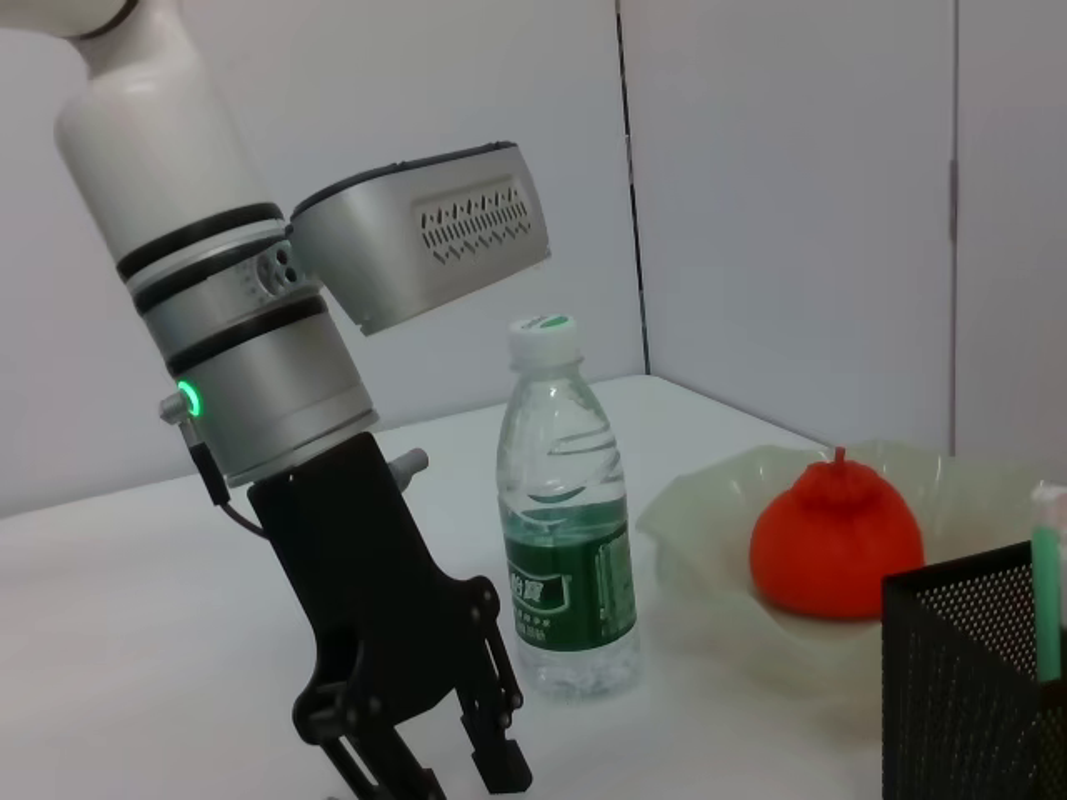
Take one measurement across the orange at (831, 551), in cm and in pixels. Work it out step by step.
True span ≈ 8.6 cm
Edges: (781, 611), (890, 482)
Span in pixels = √((890 - 781)² + (611 - 482)²) = 169 px
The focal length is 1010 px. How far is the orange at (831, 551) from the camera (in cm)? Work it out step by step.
Distance from the camera = focal length × true span / span in pixels = 1010 × 8.6 / 169 = 51.4 cm
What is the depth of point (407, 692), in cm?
33.2
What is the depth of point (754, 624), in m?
0.431
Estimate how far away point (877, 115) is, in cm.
63.5
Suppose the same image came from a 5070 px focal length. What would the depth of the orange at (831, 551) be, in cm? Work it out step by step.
Distance from the camera = focal length × true span / span in pixels = 5070 × 8.6 / 169 = 258.0 cm
